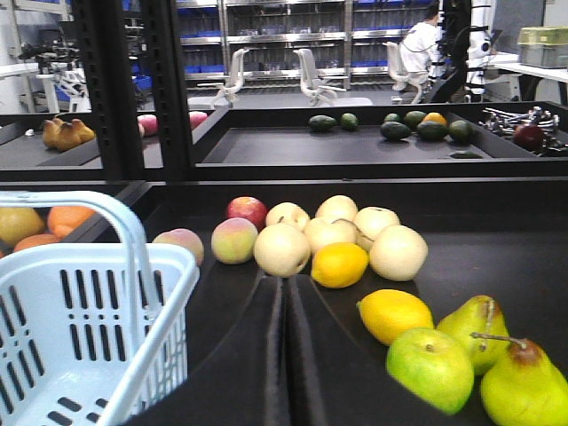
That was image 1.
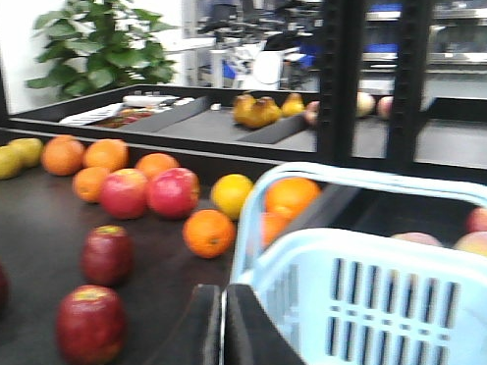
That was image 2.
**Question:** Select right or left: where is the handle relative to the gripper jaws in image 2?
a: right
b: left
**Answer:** a

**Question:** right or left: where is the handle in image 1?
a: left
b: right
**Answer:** a

